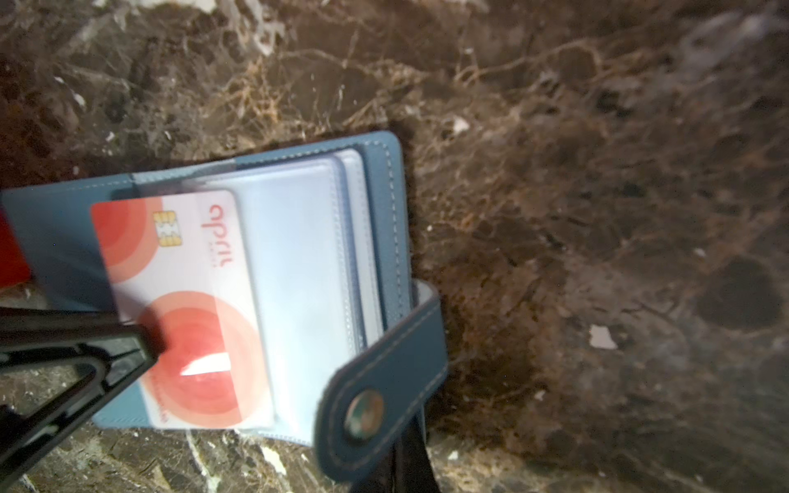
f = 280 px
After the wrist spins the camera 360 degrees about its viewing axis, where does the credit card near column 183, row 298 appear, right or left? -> Left
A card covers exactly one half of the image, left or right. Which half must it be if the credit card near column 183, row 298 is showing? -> Right
